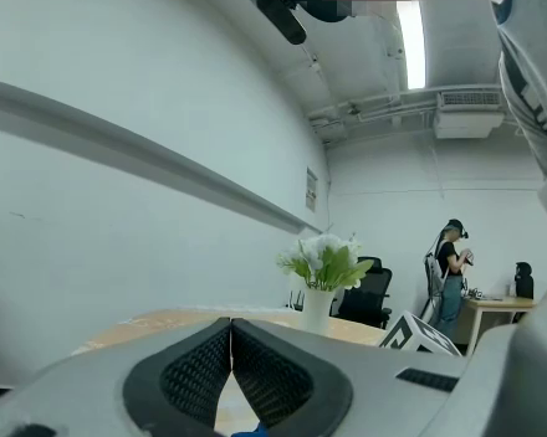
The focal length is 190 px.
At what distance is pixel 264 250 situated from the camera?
5.925 ft

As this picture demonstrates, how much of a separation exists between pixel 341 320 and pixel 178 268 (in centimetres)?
94.5

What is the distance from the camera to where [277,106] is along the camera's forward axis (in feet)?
6.190

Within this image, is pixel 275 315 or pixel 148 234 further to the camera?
pixel 148 234

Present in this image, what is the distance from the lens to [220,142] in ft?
3.880

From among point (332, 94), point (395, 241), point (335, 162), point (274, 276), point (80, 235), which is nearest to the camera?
point (80, 235)

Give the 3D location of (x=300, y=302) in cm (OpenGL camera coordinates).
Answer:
(37.7, -108.1, -234.6)

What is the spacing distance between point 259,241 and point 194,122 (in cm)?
114.8

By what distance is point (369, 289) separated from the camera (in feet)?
6.109

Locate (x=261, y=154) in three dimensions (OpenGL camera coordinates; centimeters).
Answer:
(-8.9, 55.3, -158.6)

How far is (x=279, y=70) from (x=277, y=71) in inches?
0.80

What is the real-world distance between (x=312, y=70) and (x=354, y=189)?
1761 mm

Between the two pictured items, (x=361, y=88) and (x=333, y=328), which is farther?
(x=361, y=88)

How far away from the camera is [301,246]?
31.7 cm

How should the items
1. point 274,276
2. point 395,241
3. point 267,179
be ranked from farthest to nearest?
1. point 395,241
2. point 274,276
3. point 267,179

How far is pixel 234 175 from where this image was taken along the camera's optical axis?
1.287 m

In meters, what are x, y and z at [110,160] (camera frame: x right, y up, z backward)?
(-0.805, 0.314, -0.702)

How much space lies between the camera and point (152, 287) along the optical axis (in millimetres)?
874

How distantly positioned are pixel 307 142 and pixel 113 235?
247.4cm

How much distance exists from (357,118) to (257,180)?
202.1 centimetres

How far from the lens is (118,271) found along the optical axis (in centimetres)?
72.1

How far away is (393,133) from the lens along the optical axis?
8.833ft

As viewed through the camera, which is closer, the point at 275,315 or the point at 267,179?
the point at 275,315
